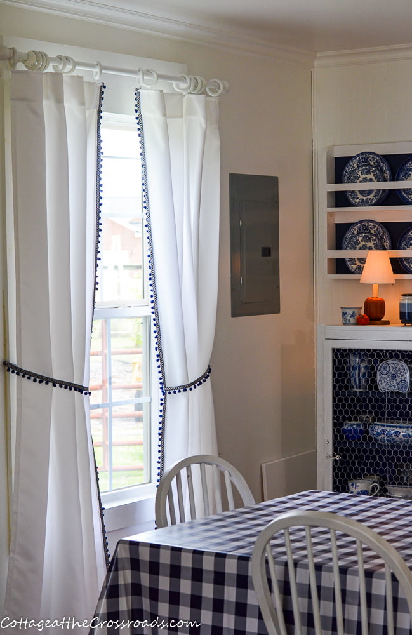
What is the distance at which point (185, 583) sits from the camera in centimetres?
207

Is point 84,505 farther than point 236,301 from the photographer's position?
No

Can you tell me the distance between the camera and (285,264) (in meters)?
4.03

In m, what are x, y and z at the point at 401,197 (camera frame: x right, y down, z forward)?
(0.96, -0.59, 3.91)

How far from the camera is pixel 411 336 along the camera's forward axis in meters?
3.54

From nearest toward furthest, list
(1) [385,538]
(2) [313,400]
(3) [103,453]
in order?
(1) [385,538] → (3) [103,453] → (2) [313,400]

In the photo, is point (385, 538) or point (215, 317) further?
point (215, 317)

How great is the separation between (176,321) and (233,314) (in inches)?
22.2

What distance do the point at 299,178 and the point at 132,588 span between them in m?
2.51

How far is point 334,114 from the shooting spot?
13.4 ft

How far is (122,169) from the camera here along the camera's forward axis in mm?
3361

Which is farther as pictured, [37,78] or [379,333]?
[379,333]

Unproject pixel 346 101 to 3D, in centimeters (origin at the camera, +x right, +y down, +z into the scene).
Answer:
(72, -111, 405)

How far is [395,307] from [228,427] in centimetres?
105

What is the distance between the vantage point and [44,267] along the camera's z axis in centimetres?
281

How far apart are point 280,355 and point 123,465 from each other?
1052 mm

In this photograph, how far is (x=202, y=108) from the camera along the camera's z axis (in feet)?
11.0

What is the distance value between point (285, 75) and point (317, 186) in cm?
58

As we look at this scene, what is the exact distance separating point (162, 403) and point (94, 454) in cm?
34

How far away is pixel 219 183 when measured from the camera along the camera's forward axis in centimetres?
355

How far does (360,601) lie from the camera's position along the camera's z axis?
71.3 inches

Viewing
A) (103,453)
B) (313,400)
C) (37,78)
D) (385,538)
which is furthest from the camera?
(313,400)

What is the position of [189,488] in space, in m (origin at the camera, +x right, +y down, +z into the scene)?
(-0.05, 0.56, 2.61)
